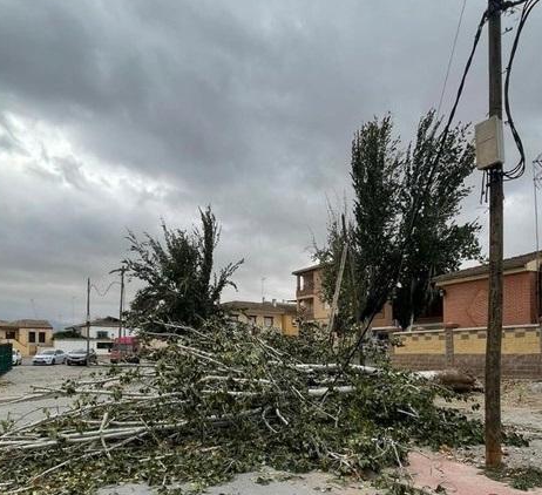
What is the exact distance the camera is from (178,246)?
26.8 metres

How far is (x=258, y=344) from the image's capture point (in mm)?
9969

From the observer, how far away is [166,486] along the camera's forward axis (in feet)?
19.9

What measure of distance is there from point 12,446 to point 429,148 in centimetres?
2456

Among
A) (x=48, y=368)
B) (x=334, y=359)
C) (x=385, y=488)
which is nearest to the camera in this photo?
(x=385, y=488)

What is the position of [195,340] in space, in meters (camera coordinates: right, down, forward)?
(-1.43, 1.77, 10.42)

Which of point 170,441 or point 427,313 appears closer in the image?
point 170,441

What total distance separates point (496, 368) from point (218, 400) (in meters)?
3.77

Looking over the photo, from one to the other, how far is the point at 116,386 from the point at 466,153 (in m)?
26.1

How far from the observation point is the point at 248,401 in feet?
26.8

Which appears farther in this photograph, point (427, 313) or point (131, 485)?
point (427, 313)

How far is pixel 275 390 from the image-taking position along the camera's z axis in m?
8.40

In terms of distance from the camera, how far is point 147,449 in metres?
7.43

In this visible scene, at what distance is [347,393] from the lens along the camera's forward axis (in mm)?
9342

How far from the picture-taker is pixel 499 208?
23.1 feet

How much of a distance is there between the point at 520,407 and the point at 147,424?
9.23m

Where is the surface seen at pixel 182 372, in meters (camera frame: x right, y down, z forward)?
(-1.35, 1.91, 8.38)

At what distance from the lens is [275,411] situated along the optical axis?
8.46m

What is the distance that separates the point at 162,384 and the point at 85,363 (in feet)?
123

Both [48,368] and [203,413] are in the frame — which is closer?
[203,413]

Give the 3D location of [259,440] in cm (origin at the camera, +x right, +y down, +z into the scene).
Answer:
(-16, 271, 768)

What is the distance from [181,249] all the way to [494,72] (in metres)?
20.8

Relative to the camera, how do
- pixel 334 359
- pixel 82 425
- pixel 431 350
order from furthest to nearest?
pixel 431 350, pixel 334 359, pixel 82 425
